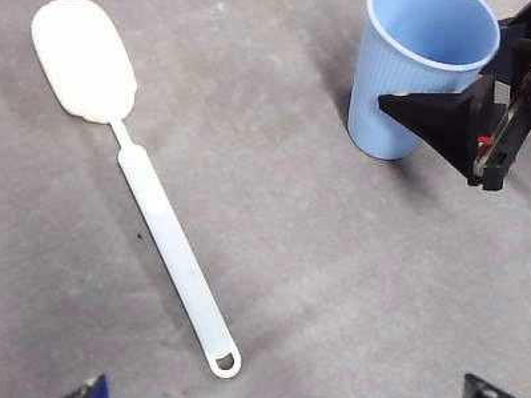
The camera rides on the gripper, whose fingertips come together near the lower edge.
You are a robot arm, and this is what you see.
Please tell me if, in the camera image, the end effector must shift up or down to be aimed at the cup.
=> up
do i go right to grab the cup?
=> yep
How much farther forward along the gripper's pointing direction is the cup than the fingertips? In millimeters, please.
=> 330
